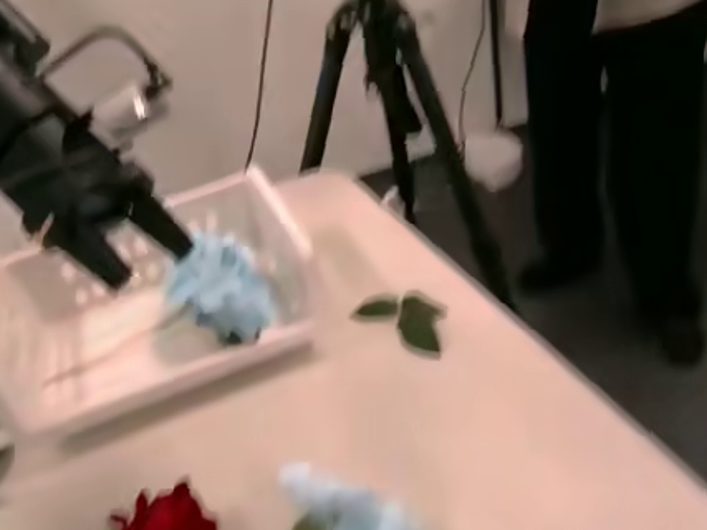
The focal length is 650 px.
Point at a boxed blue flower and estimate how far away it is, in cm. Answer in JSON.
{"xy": [219, 287], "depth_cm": 73.2}
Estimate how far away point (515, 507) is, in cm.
53.8
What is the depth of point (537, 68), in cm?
155.4
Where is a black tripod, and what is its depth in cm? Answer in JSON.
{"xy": [360, 14], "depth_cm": 105.8}
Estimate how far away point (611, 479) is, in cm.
54.0
